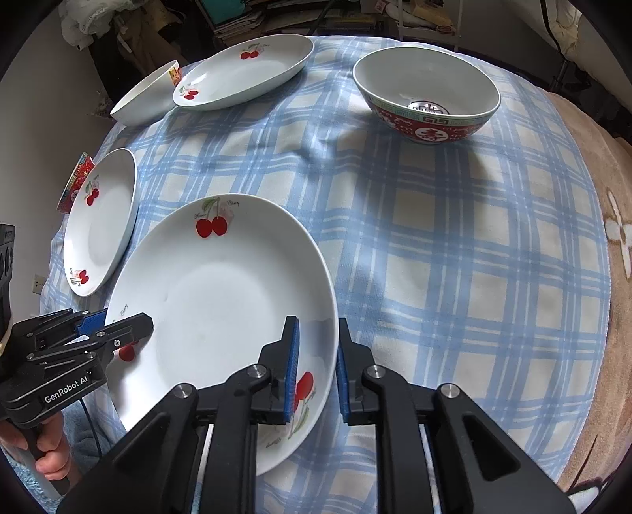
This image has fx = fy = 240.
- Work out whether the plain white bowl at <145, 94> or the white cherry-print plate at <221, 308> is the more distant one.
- the plain white bowl
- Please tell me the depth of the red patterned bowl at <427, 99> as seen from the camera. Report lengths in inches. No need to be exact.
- 7 inches
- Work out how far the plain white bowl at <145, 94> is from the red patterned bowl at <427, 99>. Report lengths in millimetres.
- 349 millimetres
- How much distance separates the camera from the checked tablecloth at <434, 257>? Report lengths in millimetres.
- 140 millimetres
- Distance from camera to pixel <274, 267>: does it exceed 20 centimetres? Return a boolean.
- false
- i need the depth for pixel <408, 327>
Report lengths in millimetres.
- 131 millimetres
